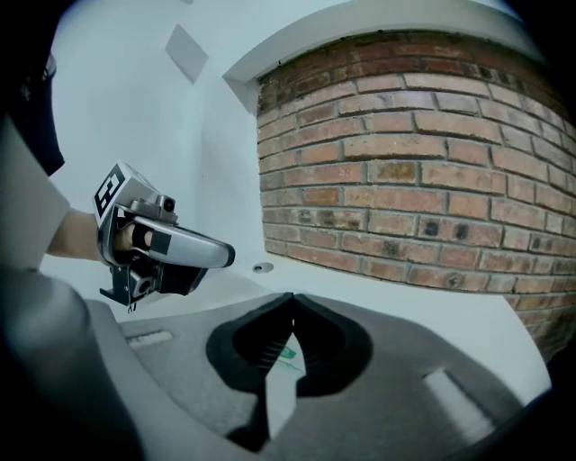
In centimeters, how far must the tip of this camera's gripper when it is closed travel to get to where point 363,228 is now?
28.4

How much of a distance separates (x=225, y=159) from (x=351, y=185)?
0.380 meters

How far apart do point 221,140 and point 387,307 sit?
2.078 ft

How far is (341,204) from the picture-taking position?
0.334m

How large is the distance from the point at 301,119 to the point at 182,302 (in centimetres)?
58.7

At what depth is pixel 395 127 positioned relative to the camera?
0.217 metres

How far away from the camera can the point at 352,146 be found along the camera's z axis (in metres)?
0.284

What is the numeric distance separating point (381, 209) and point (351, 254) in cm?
13.8

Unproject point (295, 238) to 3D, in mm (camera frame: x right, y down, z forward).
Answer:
(18, 32, 440)

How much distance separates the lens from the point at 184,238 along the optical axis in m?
0.103

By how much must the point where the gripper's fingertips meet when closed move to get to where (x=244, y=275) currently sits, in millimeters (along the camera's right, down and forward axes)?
(-129, 86, 275)

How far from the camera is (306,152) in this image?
0.356 m

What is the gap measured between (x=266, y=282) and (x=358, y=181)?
1.139 ft

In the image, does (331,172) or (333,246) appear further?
(333,246)

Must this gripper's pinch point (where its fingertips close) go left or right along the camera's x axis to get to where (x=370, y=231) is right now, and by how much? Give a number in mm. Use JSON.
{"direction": "right", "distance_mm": 203}

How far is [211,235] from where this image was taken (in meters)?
0.387

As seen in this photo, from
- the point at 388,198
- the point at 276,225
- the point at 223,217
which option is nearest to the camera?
the point at 388,198

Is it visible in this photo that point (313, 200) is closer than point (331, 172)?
No

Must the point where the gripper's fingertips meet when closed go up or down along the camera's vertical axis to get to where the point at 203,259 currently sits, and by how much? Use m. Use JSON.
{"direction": "up", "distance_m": 0.024}

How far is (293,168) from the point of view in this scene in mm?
391

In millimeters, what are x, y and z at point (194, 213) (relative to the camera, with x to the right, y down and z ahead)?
(-275, -42, 346)

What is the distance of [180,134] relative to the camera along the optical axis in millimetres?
277

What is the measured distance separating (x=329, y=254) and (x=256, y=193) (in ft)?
1.087

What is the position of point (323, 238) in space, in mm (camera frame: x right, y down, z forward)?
(96, 28, 383)

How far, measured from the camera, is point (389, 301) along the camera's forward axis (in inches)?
9.63

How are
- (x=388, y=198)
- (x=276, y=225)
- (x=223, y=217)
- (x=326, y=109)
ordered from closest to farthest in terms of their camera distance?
(x=388, y=198)
(x=326, y=109)
(x=223, y=217)
(x=276, y=225)

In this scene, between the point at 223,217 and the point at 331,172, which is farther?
the point at 223,217
